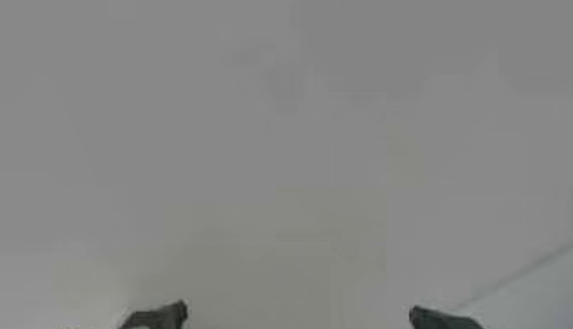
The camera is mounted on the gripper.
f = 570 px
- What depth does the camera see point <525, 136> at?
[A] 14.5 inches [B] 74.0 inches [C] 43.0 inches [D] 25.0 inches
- D
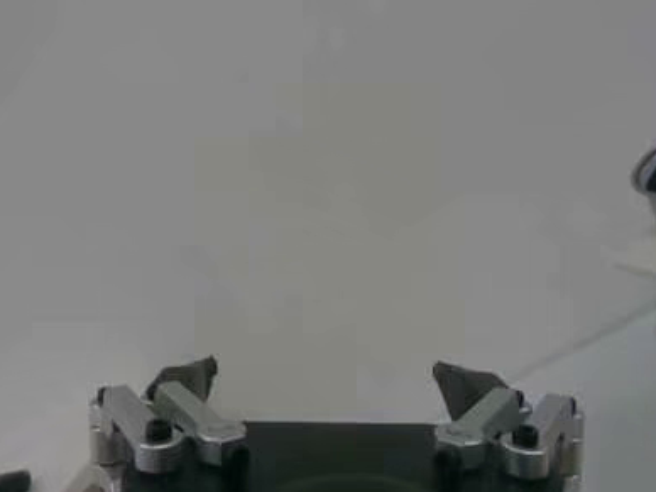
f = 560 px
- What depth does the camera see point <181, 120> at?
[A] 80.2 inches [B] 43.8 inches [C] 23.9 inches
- C
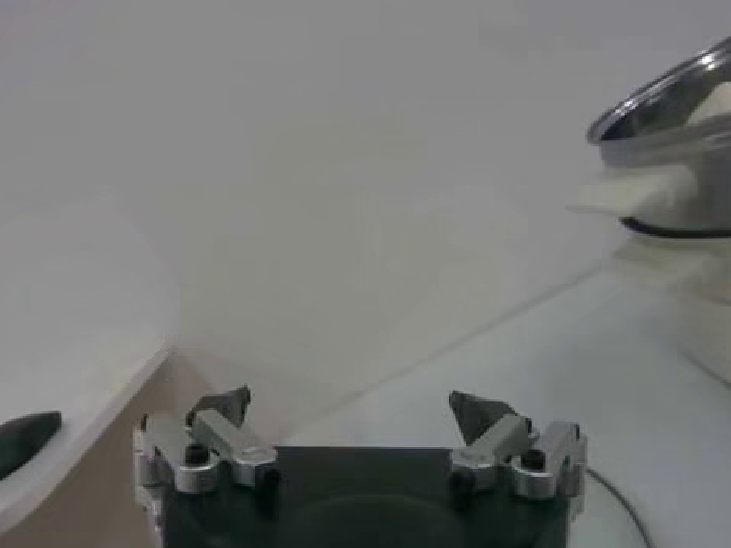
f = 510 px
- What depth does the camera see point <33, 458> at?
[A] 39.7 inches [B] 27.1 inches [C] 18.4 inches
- C
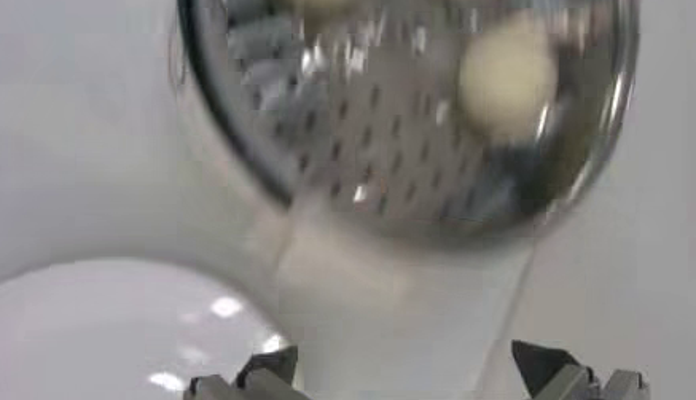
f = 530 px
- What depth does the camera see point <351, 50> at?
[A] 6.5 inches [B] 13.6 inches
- B
